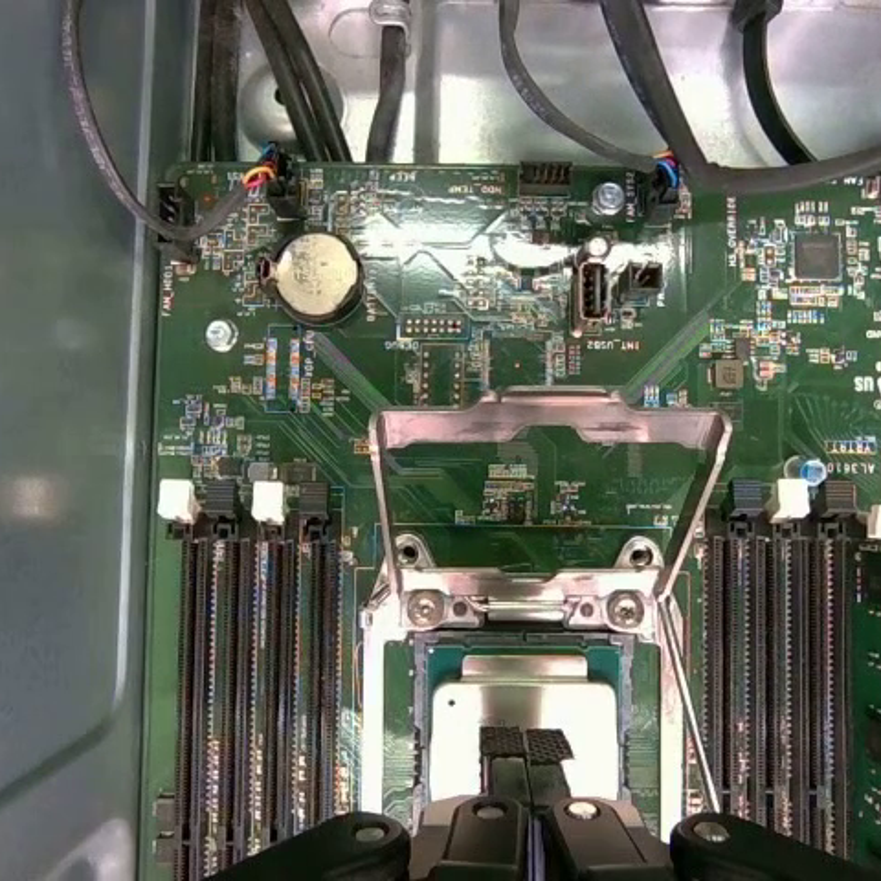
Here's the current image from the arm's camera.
gripper opening for the coin battery located at (x=318, y=276): 1.0 inches.
the small upright port located at (x=591, y=292) distance from the coin battery located at (x=318, y=276): 2.5 inches.
